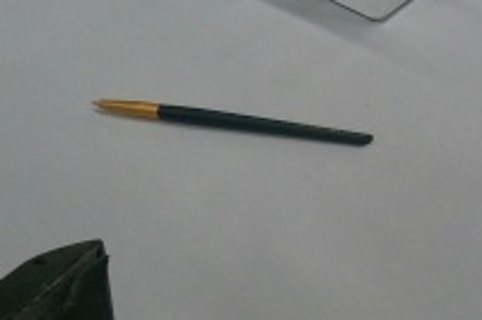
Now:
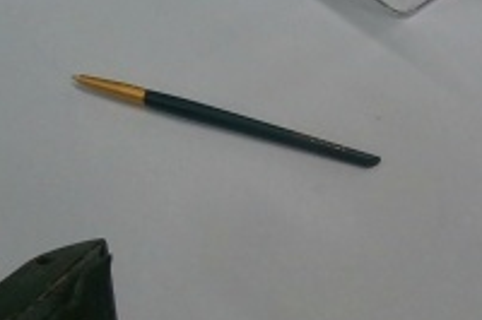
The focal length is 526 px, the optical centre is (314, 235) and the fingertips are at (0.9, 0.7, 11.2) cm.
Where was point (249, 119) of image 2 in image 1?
[250, 117]
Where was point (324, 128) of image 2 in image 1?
[318, 117]
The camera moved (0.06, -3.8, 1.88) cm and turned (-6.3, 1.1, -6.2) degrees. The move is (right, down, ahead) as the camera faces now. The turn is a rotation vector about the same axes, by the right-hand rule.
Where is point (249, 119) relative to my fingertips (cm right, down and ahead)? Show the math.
Match in image 1: (250, 117)
Lens distortion: small
With the camera's turn undone = (250, 117) rotated by (6.3, -1.1, 6.2) degrees = (254, 47)
Shift in y = 47 − 119 = -72 px
Pixels from centre = 47 − 235 = -188 px
Depth = (focal length × move down − pixels from centre × move ahead) ÷ shift = (526 × (-3.8) − (-188) × 1.88) ÷ (-72) = (-1998.8 − (-353.44)) ÷ (-72) = -1645.36 ÷ (-72) = 22.9 cm
Right of the camera = (x − centre x) × depth ÷ focal length = (249 − 314) × 22.9 ÷ 526 = -2.8 cm
Down from the camera = (y − centre y) × depth ÷ focal length = (119 − 235) × 22.9 ÷ 526 = -5.1 cm
From the fingertips = (right, down, depth) − fingertips = (-2.8, -5.1, 22.9) − (0.9, 0.7, 11.2) = (-3.7, -5.8, 11.7) cm
Would closing now pinch that exact spot? no
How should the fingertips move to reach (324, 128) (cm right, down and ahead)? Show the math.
Match in image 1: (318, 117)
Lens distortion: small
With the camera's turn undone = (318, 117) rotated by (6.3, -1.1, 6.2) degrees = (324, 55)
Shift in y = 55 − 128 = -73 px
Pixels from centre = 55 − 235 = -180 px
Depth = (focal length × move down − pixels from centre × move ahead) ÷ shift = (526 × (-3.8) − (-180) × 1.88) ÷ (-73) = (-1998.8 − (-338.4)) ÷ (-73) = -1660.4 ÷ (-73) = 22.7 cm
Right of the camera = (x − centre x) × depth ÷ focal length = (324 − 314) × 22.7 ÷ 526 = 0.4 cm
Down from the camera = (y − centre y) × depth ÷ focal length = (128 − 235) × 22.7 ÷ 526 = -4.6 cm
From the fingertips = (right, down, depth) − fingertips = (0.4, -4.6, 22.7) − (0.9, 0.7, 11.2) = (-0.5, -5.3, 11.5) cm
Would closing now pinch that exact spot? no
